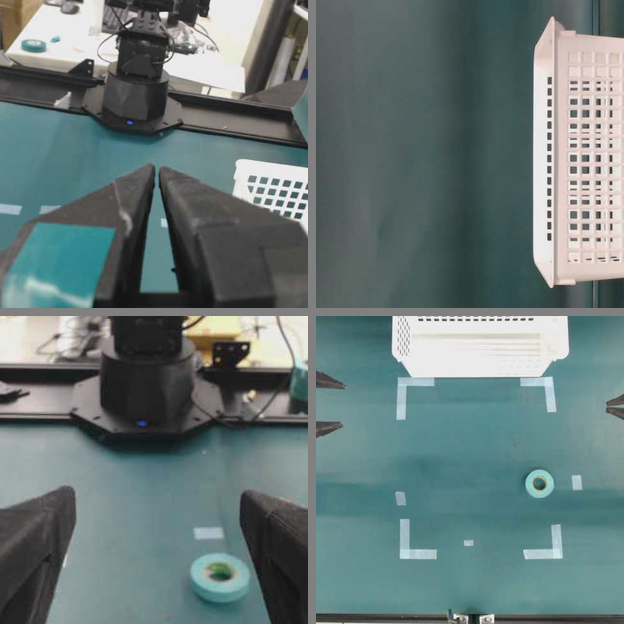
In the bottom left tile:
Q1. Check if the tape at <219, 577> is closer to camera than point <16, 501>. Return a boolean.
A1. true

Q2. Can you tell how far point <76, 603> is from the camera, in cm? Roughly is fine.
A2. That's 52 cm.

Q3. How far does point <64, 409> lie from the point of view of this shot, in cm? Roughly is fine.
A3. Around 83 cm.

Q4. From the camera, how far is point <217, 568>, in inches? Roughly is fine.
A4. 22 in from the camera.

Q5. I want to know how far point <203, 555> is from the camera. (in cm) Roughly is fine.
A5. It's 58 cm away.

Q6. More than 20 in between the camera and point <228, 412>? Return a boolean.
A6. true

